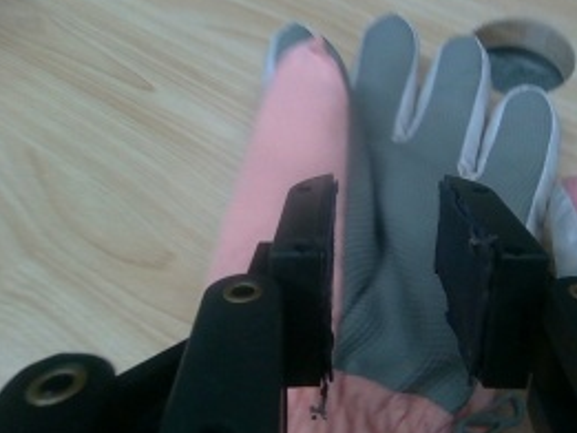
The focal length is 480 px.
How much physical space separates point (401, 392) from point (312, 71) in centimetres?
10.4

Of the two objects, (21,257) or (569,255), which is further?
(21,257)

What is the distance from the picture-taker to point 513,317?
7.3 centimetres

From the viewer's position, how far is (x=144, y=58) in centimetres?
25.2

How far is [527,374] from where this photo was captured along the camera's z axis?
75mm

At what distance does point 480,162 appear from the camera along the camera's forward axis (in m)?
0.16

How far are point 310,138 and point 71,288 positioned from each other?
0.11m

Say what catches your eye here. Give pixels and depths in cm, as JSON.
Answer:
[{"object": "grey glove", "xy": [401, 153], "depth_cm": 16.0}]

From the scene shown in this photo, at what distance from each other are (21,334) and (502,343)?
178 millimetres

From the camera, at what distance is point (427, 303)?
0.11m

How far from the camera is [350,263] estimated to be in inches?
4.81

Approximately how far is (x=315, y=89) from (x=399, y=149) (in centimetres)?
3.5

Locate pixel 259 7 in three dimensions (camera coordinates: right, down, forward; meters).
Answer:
(-0.015, -0.112, 0.255)

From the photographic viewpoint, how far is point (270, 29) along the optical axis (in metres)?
0.24

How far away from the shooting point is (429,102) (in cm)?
17.1

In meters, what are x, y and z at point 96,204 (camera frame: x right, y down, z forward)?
(-0.081, -0.005, 0.213)

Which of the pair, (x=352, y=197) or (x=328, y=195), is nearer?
(x=328, y=195)

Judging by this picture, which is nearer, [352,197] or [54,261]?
[352,197]
